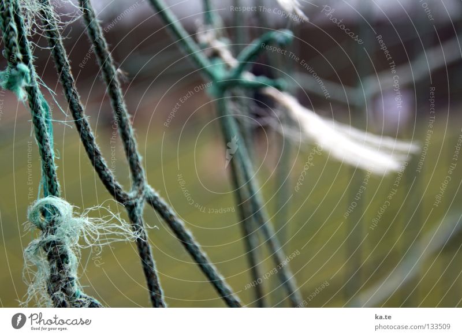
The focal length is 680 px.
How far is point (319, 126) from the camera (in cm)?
31.6
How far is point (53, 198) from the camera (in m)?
0.224
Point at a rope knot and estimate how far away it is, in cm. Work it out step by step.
Location: (66, 249)
Endpoints: (27, 303), (96, 206)
Span in pixels = √((96 - 27)² + (303 - 206)²) = 119 px
Real span ≈ 4.0 cm
Depth = focal length × real span / span in pixels = 680 × 4.0 / 119 = 22.9 cm
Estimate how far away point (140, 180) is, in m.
0.241
